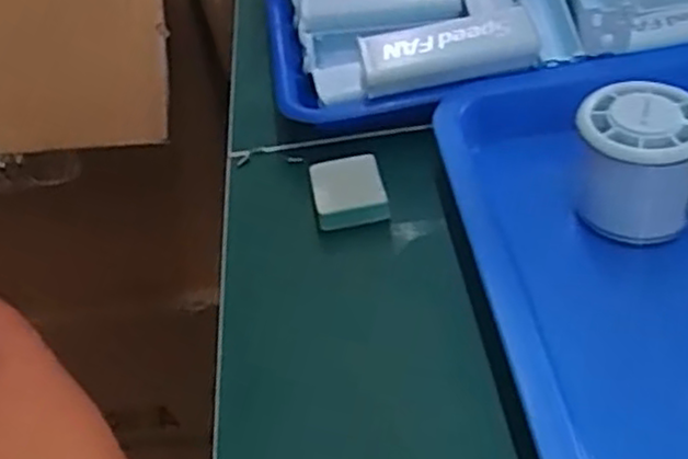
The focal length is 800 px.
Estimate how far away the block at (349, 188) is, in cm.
43.4
